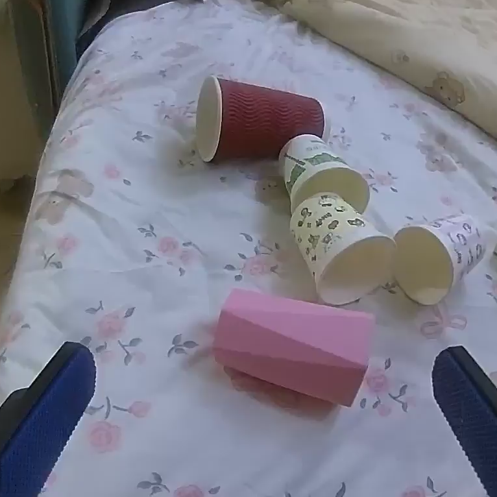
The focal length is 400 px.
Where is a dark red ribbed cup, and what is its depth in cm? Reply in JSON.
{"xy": [240, 120], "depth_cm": 35.7}
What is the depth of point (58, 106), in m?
0.491
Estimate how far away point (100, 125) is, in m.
0.388
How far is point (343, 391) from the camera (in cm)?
22.8
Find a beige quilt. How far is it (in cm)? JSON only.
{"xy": [413, 0], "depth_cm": 71.6}
